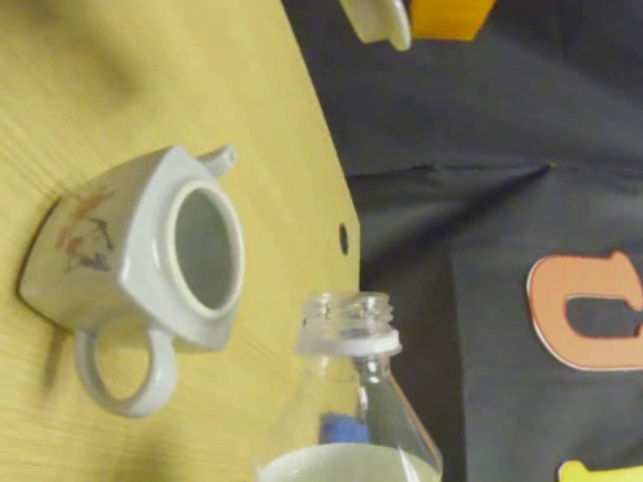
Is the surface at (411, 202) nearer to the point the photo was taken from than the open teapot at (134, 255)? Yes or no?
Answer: No.
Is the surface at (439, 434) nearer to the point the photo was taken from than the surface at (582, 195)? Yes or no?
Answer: Yes.
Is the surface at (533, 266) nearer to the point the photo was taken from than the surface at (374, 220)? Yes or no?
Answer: Yes.
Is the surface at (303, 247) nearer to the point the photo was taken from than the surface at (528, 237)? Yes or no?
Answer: Yes.
